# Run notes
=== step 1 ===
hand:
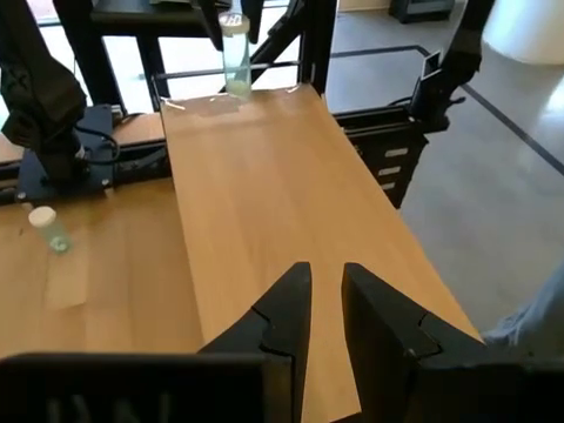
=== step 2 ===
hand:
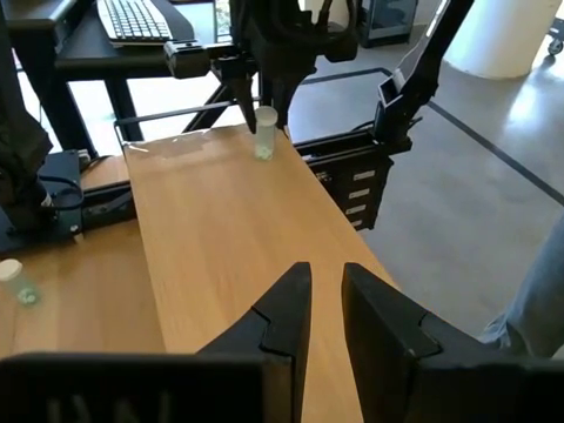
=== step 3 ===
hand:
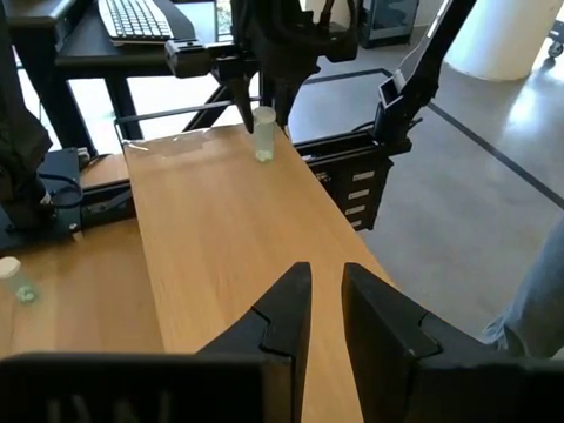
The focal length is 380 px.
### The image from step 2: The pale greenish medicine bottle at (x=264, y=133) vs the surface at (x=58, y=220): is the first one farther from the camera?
no

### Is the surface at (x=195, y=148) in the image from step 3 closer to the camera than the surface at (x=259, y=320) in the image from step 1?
no

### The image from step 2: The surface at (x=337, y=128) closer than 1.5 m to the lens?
no

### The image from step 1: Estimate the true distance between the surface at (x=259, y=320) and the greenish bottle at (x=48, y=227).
about 0.47 m

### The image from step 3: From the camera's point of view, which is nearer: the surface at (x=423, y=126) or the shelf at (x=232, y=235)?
the shelf at (x=232, y=235)

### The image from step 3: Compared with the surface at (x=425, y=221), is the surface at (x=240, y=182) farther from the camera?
no

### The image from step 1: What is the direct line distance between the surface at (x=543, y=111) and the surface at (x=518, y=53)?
about 0.73 m

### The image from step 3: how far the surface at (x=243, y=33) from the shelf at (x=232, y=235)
about 0.19 m

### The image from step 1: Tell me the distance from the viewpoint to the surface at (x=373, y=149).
about 0.68 m

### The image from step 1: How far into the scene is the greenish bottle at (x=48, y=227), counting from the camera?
about 0.46 m

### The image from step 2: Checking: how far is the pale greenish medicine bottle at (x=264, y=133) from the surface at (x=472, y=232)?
about 1.61 m

